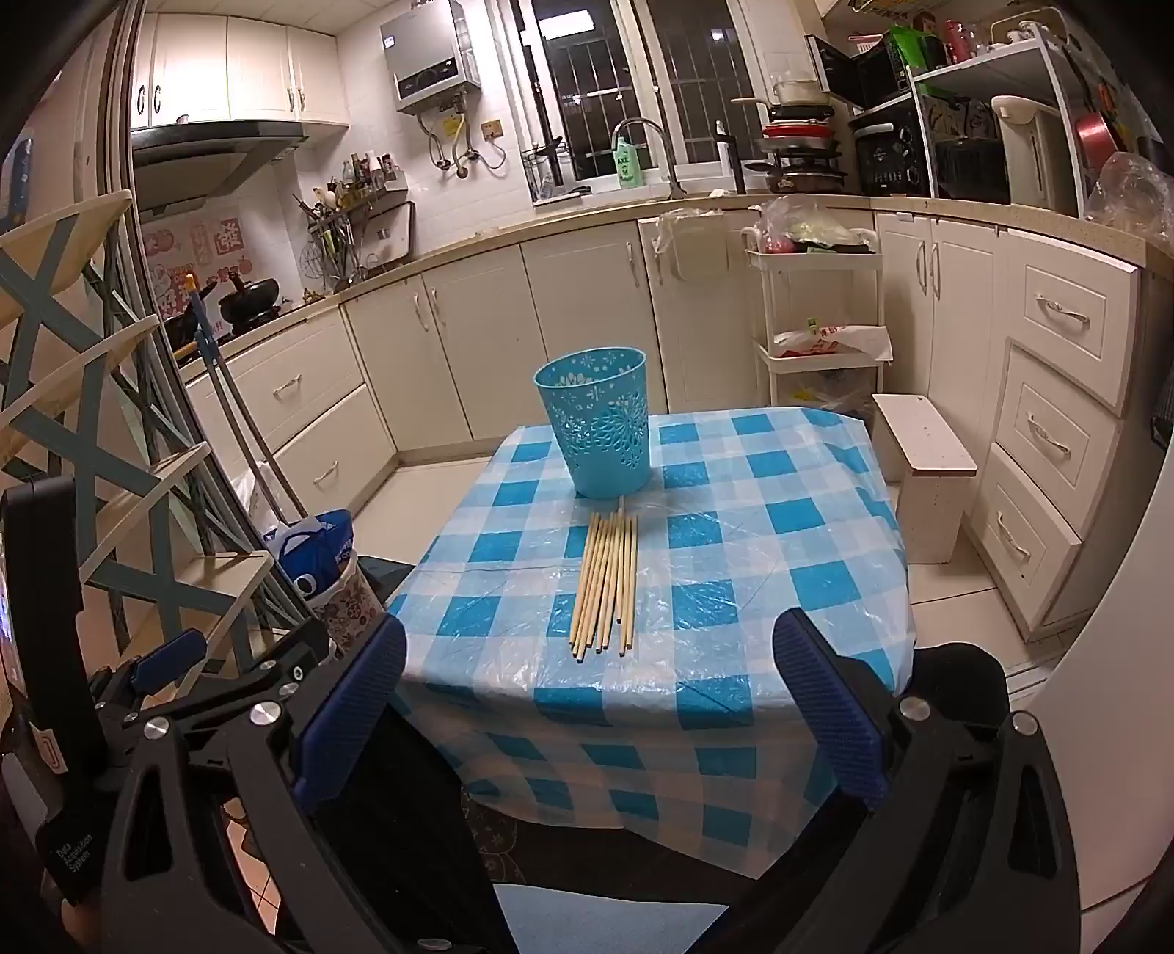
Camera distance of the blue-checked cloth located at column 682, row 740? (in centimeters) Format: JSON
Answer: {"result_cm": 33.2}
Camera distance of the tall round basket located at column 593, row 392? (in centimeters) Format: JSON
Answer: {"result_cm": 47.5}
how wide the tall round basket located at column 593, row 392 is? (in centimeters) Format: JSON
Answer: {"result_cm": 11.3}
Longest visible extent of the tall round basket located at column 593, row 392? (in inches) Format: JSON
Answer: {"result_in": 7.7}
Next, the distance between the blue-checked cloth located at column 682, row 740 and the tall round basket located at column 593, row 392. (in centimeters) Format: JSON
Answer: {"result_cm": 35.3}
